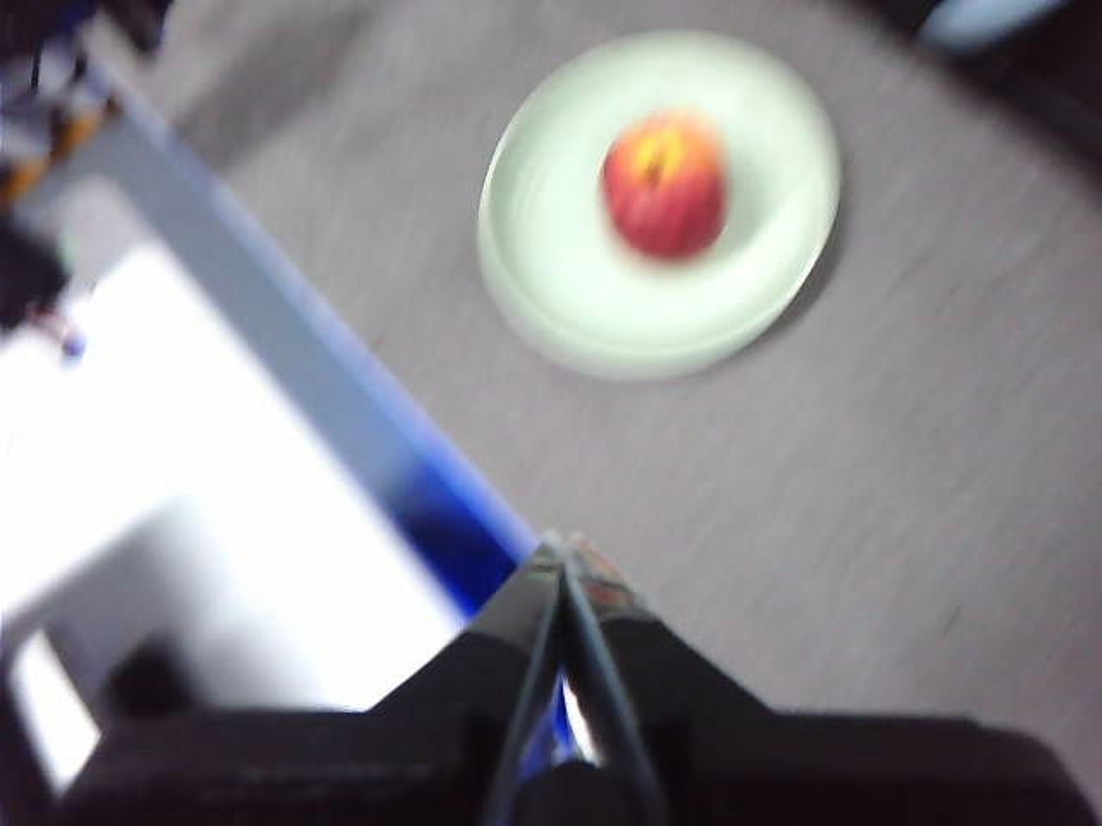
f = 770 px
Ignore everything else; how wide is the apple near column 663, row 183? It measures about 2.4 inches.
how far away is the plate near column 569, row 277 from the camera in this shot Its depth is about 18.3 inches.
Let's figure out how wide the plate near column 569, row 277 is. Around 7.9 inches, I'd say.
